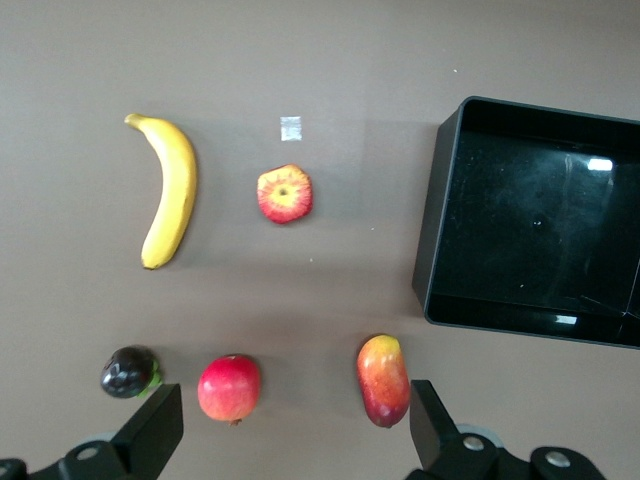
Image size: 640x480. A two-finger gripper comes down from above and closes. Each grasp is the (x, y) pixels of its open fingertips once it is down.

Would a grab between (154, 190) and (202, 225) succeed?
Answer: Yes

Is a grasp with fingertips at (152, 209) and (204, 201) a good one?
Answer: Yes

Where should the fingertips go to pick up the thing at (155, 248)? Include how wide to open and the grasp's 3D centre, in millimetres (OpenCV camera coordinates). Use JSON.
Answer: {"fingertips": [[159, 192], [206, 187]], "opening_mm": 59, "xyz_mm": [-175, -68, 483]}

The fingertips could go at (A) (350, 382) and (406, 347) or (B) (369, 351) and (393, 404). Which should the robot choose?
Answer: A

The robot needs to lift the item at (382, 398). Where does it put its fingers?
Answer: [[350, 382], [412, 374]]

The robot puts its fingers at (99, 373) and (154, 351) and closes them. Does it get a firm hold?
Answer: Yes

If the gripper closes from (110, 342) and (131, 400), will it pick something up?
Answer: Yes

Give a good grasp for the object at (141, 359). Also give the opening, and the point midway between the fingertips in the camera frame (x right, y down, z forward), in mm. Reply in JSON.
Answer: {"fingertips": [[108, 348], [155, 391]], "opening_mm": 82, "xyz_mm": [-247, 163, 497]}

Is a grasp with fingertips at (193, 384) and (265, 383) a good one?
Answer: Yes

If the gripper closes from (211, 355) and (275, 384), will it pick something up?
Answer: No

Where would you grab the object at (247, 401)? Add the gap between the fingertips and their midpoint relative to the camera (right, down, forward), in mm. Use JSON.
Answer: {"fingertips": [[193, 386], [265, 385]], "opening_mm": 90, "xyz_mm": [-118, 179, 488]}

